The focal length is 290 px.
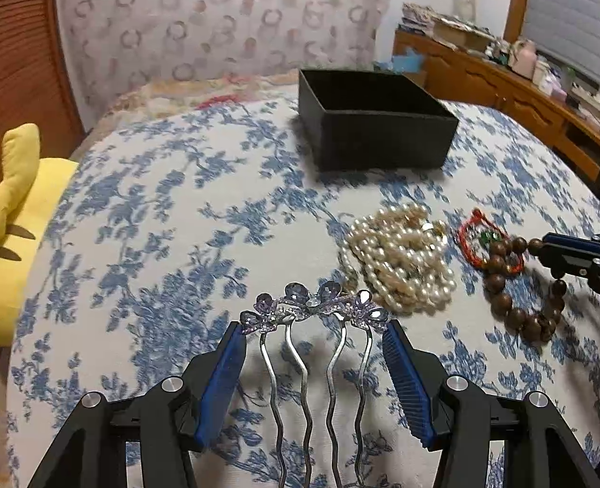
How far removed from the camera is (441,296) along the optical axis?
0.161 m

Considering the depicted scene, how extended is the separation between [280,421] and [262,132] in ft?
0.881

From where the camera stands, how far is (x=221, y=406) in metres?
0.079

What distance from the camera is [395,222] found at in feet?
0.618

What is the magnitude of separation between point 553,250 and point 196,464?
0.254 m

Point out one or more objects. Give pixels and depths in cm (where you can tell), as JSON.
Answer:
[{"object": "blue-flowered bedspread", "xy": [183, 233], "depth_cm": 19.9}, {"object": "patterned pillow", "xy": [220, 9], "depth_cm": 141.3}, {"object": "silver hair comb", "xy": [297, 295], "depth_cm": 12.8}, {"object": "yellow plush toy", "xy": [15, 224]}, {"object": "cluttered wooden dresser", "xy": [506, 86], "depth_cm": 107.0}, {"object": "brown wooden bead bracelet", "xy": [518, 313]}]

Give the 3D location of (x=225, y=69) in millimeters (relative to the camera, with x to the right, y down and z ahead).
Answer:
(-537, -1224, 1756)

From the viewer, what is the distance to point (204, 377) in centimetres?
7.9

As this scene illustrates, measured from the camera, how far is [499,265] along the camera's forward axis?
0.169m

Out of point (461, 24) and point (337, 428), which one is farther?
point (461, 24)

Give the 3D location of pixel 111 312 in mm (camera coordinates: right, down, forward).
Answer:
(-121, 42, 155)

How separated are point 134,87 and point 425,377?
7.467 feet

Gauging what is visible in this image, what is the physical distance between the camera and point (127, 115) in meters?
0.953

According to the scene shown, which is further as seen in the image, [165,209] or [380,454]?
[165,209]

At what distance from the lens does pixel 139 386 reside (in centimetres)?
12.7

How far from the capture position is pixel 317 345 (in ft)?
0.485

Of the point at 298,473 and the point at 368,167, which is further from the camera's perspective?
the point at 368,167
